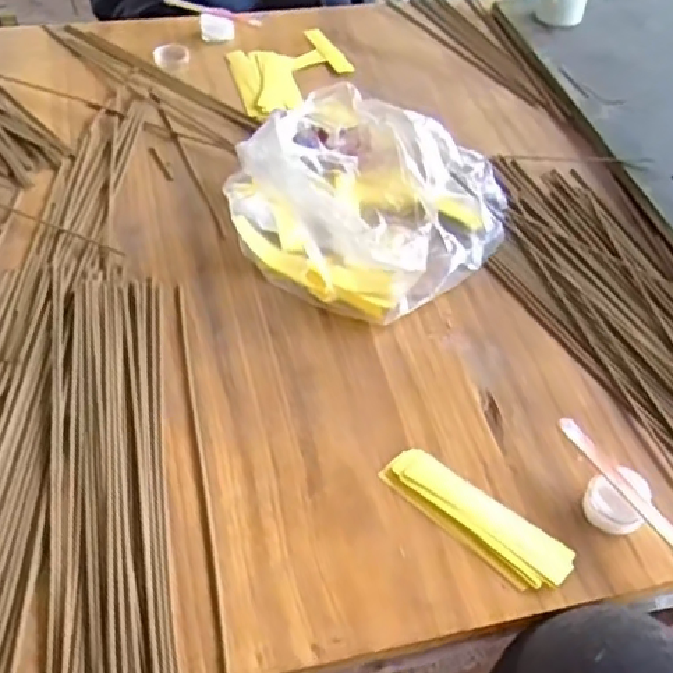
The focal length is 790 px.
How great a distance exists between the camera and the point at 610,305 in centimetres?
61.5

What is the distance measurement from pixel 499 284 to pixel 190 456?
280mm

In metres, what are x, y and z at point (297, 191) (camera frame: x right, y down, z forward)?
(-0.027, -0.102, 0.554)

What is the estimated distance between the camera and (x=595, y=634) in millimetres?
424

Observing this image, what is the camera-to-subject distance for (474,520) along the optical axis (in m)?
0.49

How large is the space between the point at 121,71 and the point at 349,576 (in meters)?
0.61

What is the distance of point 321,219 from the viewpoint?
55.2 centimetres

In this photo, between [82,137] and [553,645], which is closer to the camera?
[553,645]

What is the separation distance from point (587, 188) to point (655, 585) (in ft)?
1.24

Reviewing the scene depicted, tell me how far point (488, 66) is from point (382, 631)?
2.115 feet

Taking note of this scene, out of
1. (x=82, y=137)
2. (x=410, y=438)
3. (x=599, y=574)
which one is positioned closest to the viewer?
(x=599, y=574)

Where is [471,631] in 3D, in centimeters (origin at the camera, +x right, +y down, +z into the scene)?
(7.6, 16.5, 44.7)

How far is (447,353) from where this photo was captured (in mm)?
581

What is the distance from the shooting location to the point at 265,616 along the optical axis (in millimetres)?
449

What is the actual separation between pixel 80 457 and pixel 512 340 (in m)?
0.31

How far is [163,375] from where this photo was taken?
1.836ft

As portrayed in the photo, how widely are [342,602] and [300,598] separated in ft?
0.08

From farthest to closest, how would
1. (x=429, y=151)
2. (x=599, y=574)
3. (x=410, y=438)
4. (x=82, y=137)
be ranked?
(x=82, y=137) > (x=429, y=151) > (x=410, y=438) > (x=599, y=574)

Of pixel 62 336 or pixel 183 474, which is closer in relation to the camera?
pixel 183 474

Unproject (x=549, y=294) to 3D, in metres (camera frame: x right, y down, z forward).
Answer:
(0.169, -0.033, 0.622)

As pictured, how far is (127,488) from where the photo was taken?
0.49 metres

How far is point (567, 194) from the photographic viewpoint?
708 mm

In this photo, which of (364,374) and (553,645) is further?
(364,374)
